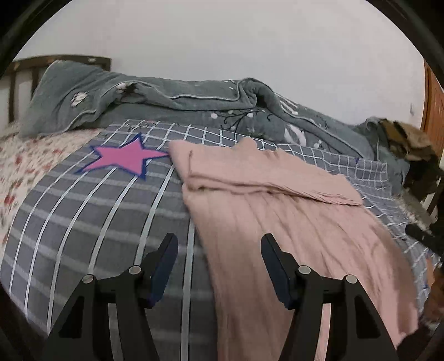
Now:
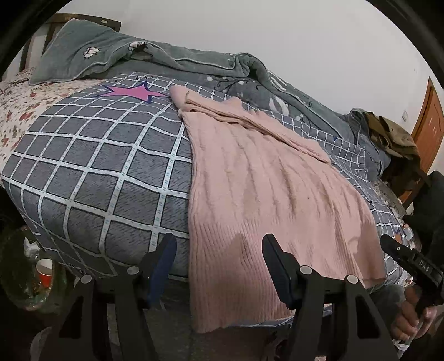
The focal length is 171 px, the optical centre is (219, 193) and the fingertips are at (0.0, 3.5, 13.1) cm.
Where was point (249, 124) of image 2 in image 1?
[275, 189]
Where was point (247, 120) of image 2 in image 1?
[272, 186]
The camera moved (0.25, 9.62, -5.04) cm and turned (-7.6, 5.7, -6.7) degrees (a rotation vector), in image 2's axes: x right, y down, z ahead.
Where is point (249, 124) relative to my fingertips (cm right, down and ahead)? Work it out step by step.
In image 1: (275, 189)
Lens distortion: too large to triangulate
Depth by eye ≈ 28.8 cm
Right of the camera ≈ 5.5 cm
Down from the camera ≈ -12.4 cm
Offset = (right, down, depth) - fingertips = (5.5, -12.4, 28.8) - (0.0, 3.5, 13.1) = (5.5, -15.9, 15.7) cm
If I closed now, would that point be between the fingertips? no
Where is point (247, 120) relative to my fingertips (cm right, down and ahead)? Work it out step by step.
In image 1: (272, 186)
Lens distortion: too large to triangulate
Depth by eye ≈ 27.9 cm
Right of the camera ≈ 4.9 cm
Down from the camera ≈ -12.8 cm
Offset = (right, down, depth) - fingertips = (4.9, -12.8, 27.9) - (0.0, 3.5, 13.1) = (4.9, -16.3, 14.8) cm
If I closed now, would that point be between the fingertips? no
